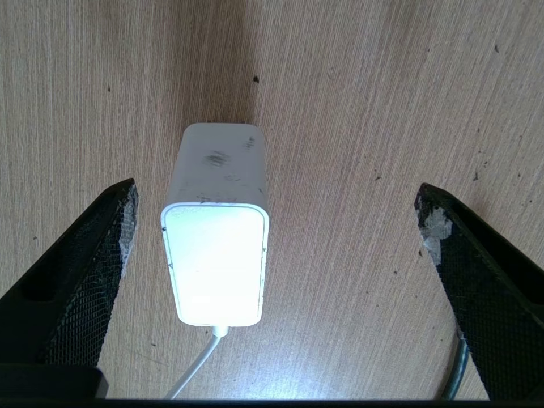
What's the depth of pixel (206, 305) in this frame? (in cm)
Answer: 10.9
Is pixel (129, 182) further away from the camera than pixel (150, 331)? Answer yes or no.
Answer: No
So how far away from us is pixel (271, 93) in this picture? (in cm)
Answer: 13.1
Any idea how far pixel (174, 344) is from pixel (441, 194)? (in cm)
Answer: 12.6
Find the distance between pixel (233, 35) and the camera. (in cm)
Answer: 12.4
Nearer to camera: pixel (174, 344), or pixel (441, 194)?
Answer: pixel (441, 194)
How far are pixel (233, 35) and pixel (206, 305) from each other? (in cm)
Answer: 8.9
